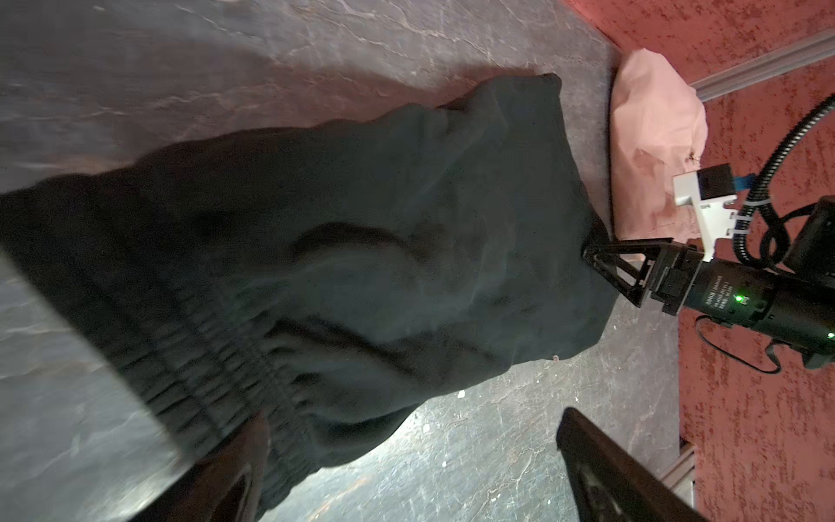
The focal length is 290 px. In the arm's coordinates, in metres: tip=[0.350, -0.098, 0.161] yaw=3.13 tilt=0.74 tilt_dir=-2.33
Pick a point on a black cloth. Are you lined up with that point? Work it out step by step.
Black cloth: at (363, 254)
Going straight down, the gripper lands at: (323, 356)
Error right in the picture ≈ 0.023 m
Error up in the picture ≈ 0.059 m
Picture right, in the arm's axes = (cos(yaw), sin(yaw)) = (cos(3.13), sin(3.13)) = (-1.000, 0.012)
Picture up, in the arm's axes = (-sin(yaw), cos(yaw)) = (-0.012, -1.000)
Move = error right × picture right + error up × picture up = 0.023 × (-1.000, 0.012) + 0.059 × (-0.012, -1.000) = (-0.024, -0.059) m
New position = tip + move = (0.350, -0.098) + (-0.024, -0.059) = (0.326, -0.157) m
Distance to move = √((-0.024)² + (-0.059)²) = 0.064 m
Lined up (within 0.02 m)? 0.064 ≥ 0.02, so no
